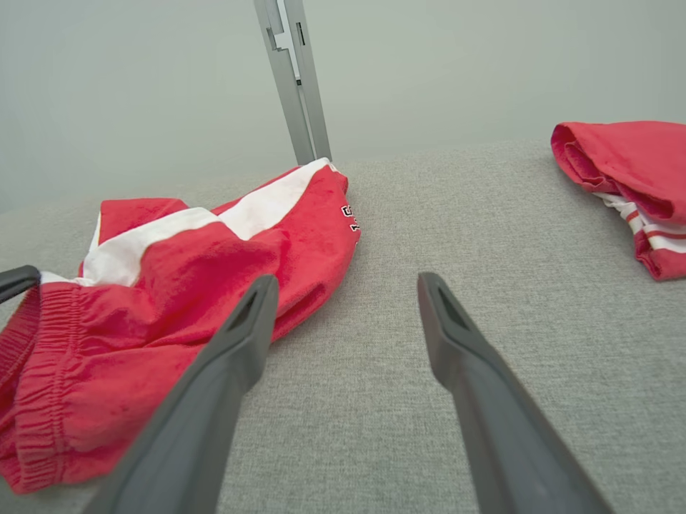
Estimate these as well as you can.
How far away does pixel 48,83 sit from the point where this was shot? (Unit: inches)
28.1 in
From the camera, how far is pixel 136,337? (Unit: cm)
18.0 cm
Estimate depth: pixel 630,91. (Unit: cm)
60.7 cm
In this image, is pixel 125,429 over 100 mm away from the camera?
yes
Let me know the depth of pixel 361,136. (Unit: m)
0.715 m
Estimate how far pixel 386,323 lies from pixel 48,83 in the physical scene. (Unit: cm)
92.3 cm
